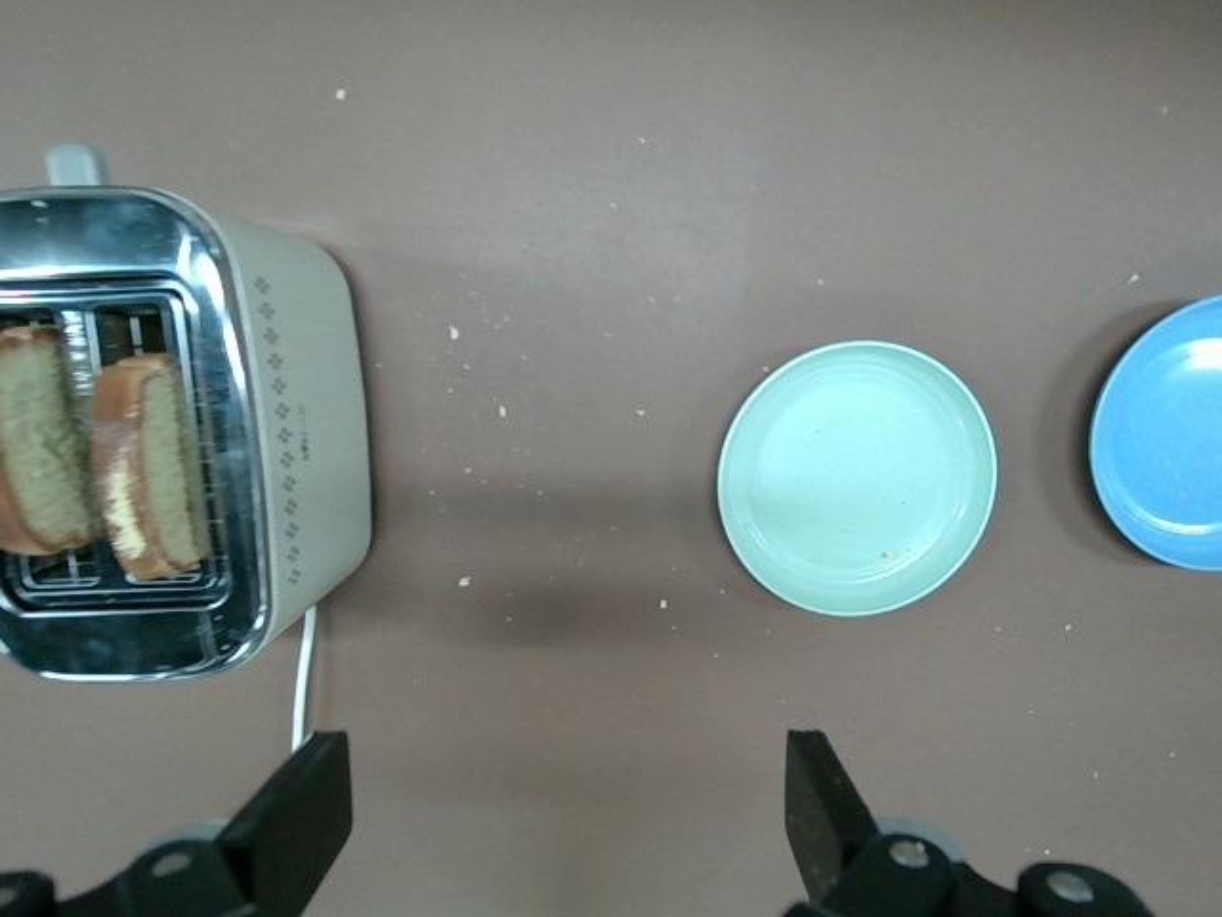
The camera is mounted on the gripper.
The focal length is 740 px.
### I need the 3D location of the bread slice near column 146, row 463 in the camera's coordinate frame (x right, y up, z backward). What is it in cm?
-20.8, 0.2, -32.3

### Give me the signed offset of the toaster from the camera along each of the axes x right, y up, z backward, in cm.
-22.5, 9.2, -34.5

